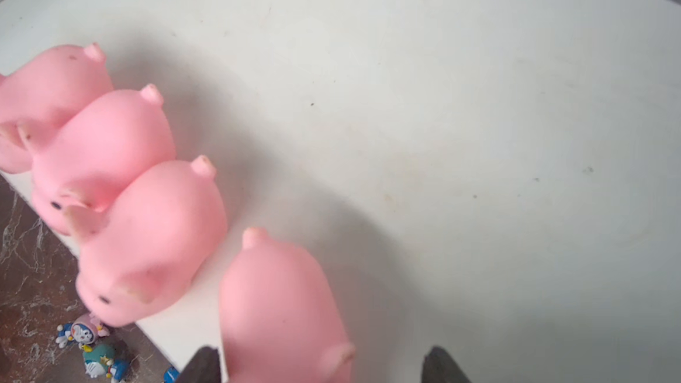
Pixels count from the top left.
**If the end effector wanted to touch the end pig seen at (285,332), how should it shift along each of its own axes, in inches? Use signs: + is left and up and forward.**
+0.2, +0.4, +0.0

